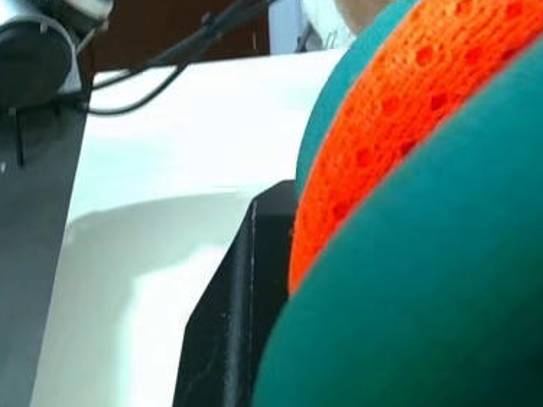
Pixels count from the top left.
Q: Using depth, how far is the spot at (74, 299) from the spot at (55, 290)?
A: around 0.7 inches
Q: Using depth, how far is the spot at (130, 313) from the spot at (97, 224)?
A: around 4.2 inches
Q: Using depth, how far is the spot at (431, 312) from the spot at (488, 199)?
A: around 0.4 inches
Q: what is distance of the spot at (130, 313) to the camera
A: around 14.4 inches
